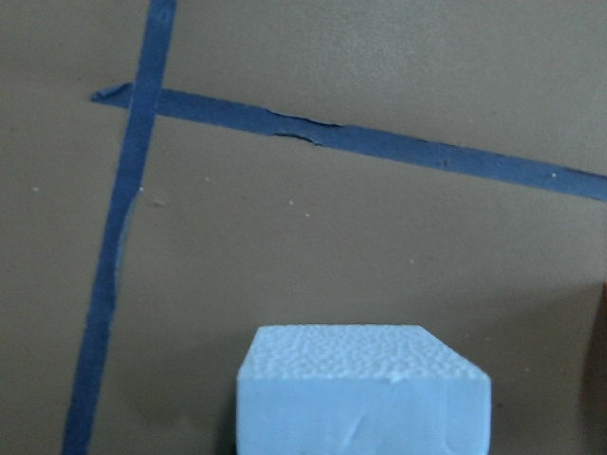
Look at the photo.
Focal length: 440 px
The spot at (x=257, y=207) sits 15.9 cm from the camera.
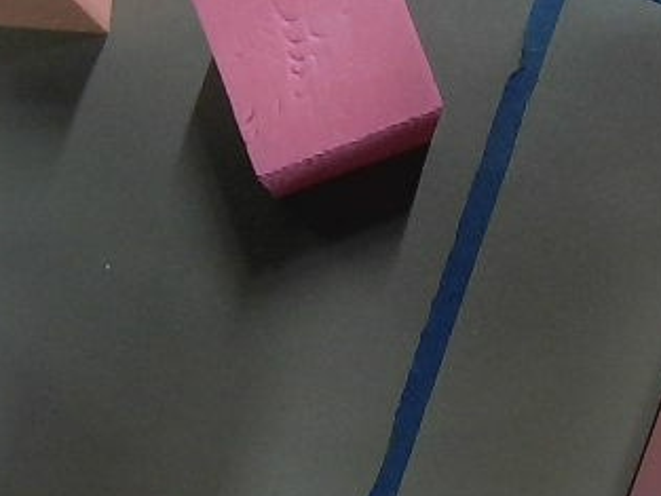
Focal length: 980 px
The spot at (x=115, y=216) sits 35.5 cm from the camera.
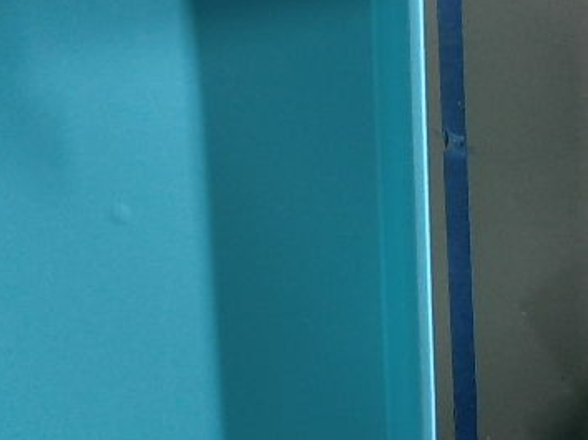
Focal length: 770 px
The spot at (x=248, y=238) sits 33.1 cm from the camera.
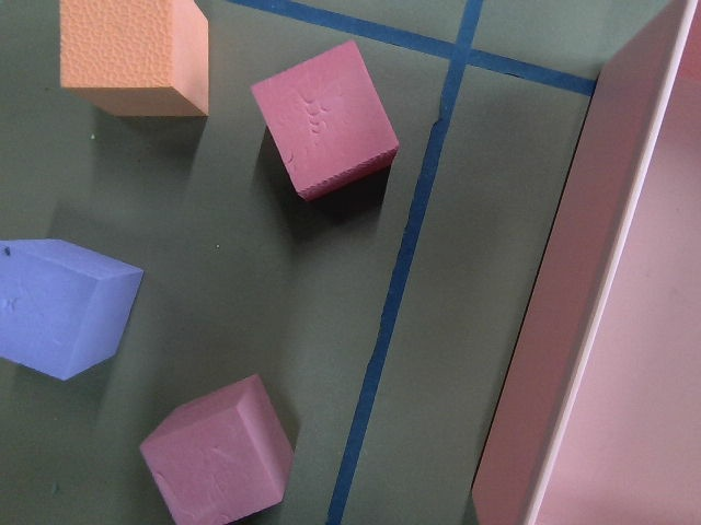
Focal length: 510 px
The spot at (x=512, y=465) sits 27.3 cm from the camera.
